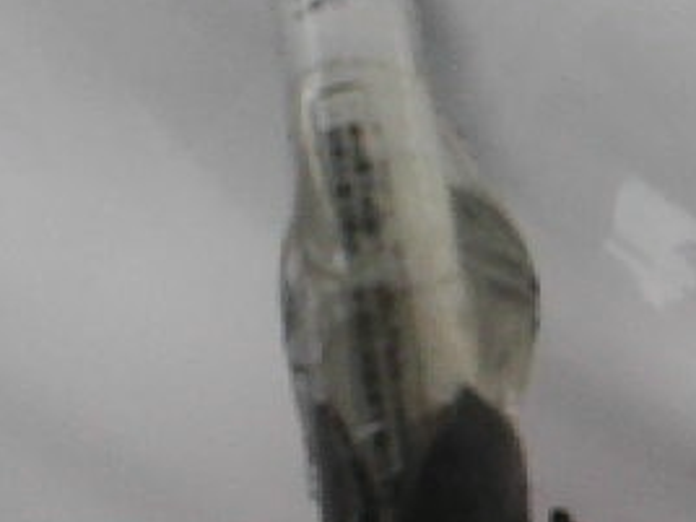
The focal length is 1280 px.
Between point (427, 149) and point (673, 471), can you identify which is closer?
point (427, 149)

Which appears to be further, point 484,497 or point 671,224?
point 671,224

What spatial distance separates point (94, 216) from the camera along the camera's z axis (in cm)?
24.6

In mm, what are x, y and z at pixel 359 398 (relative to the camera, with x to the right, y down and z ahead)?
(1, 12, 109)

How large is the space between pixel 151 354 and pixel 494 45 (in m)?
0.114

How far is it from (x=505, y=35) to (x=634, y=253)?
0.118ft

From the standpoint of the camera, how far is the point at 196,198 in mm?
227

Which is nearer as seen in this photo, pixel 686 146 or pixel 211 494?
pixel 686 146

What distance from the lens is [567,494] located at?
21.4cm

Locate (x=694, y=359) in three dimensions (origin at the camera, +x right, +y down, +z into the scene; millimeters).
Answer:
(51, 14, 184)

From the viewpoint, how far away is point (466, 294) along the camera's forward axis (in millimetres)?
116

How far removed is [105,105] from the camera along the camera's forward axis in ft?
0.746

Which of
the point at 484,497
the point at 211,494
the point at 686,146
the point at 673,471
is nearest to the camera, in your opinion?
the point at 484,497

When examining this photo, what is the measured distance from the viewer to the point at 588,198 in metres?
0.180

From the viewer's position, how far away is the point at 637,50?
0.164 m

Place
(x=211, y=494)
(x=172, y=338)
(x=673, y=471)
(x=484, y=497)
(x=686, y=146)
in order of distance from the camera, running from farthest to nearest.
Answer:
(x=211, y=494)
(x=172, y=338)
(x=673, y=471)
(x=686, y=146)
(x=484, y=497)

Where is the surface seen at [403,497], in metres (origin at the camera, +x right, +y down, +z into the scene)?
(0.005, 0.020, 0.105)

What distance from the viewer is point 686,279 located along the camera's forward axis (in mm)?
178

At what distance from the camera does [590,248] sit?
0.185 metres

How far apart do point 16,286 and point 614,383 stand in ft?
0.447

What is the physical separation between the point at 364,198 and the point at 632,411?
0.097 m
